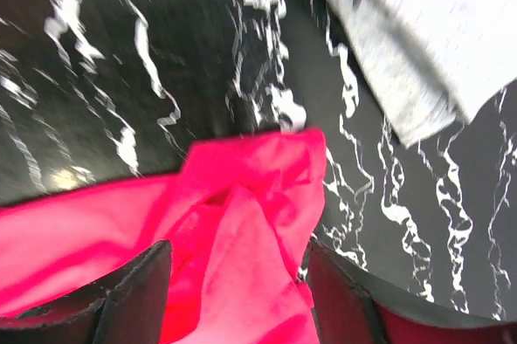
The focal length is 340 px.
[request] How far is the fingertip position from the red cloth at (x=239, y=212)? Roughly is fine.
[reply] 10 centimetres
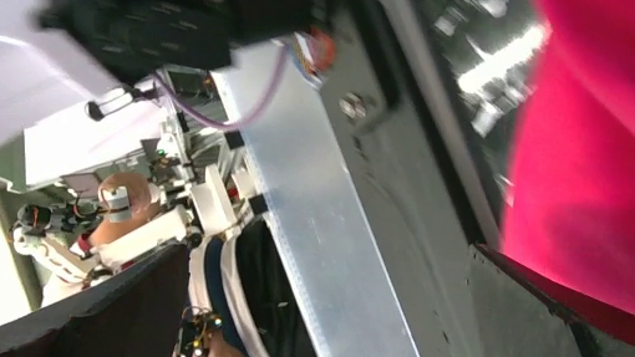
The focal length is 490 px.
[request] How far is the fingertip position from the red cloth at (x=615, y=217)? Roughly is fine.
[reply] 8 centimetres
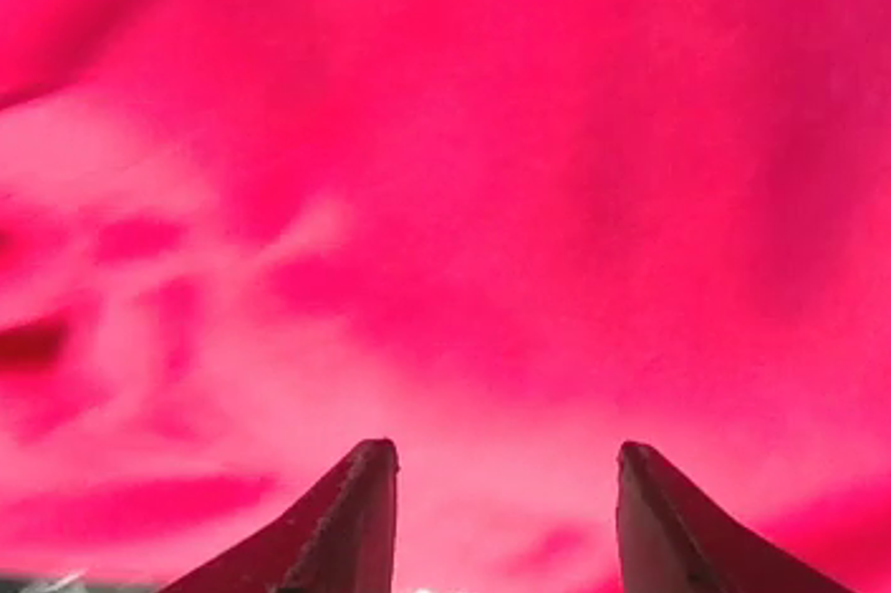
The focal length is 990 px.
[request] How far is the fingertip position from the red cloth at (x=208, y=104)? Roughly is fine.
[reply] 8 centimetres
